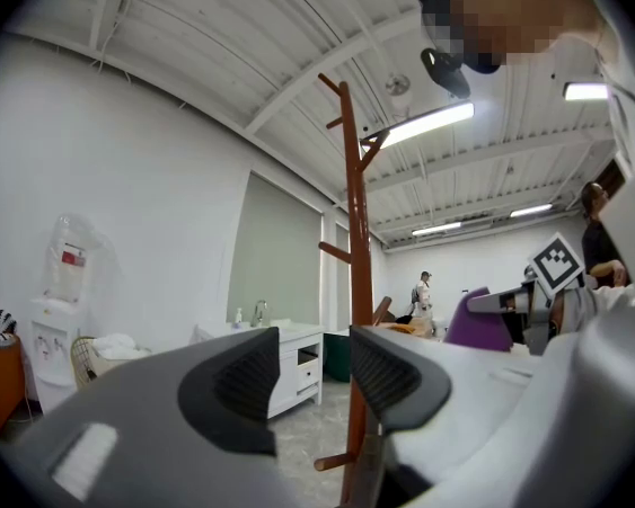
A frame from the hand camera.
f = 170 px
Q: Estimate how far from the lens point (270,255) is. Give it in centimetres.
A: 181.0 centimetres
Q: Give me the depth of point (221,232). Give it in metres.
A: 1.371 metres
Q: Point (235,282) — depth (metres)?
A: 1.434 metres
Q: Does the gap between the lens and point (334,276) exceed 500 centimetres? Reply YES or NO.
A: NO
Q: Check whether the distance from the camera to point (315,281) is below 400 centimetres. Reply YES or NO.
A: YES
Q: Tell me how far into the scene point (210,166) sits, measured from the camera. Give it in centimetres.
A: 131.1 centimetres
